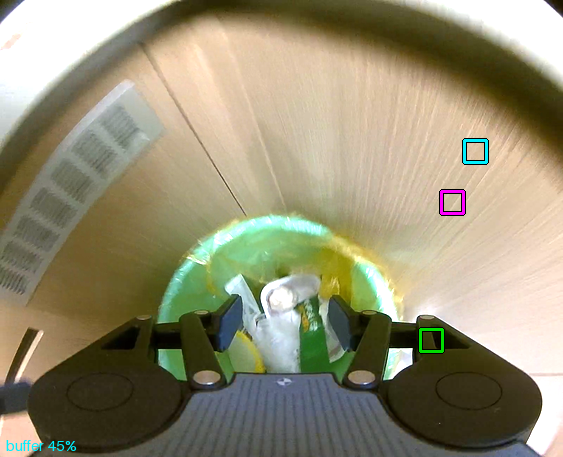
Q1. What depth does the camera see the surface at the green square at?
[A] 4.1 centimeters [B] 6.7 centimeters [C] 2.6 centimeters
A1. B

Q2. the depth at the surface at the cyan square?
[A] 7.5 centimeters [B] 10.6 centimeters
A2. B

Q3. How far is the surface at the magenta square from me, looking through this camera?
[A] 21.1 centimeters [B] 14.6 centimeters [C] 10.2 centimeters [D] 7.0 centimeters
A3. B

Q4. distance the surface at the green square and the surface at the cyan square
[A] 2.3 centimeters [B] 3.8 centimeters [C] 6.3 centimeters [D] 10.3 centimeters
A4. D

